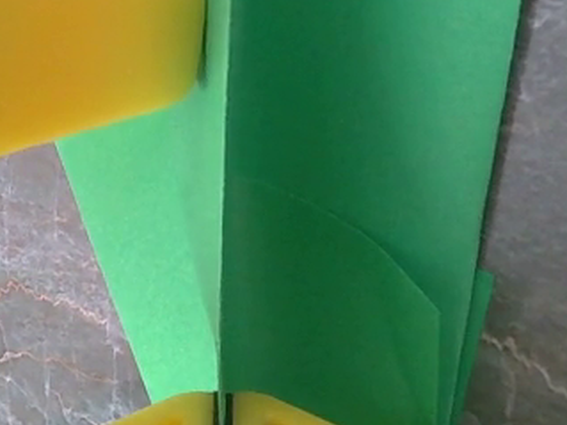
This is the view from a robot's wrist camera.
Q: Camera distance of the paper at (365, 13)? No need to be exact.
A: ~89 mm
Q: Camera distance of the spot at pixel (509, 400)? No need to be exact.
A: ~82 mm
Q: Camera distance of the spot at pixel (239, 312)? No need to be exact.
A: ~106 mm
Q: Camera distance of the spot at pixel (66, 383)? No need to be exact.
A: ~140 mm
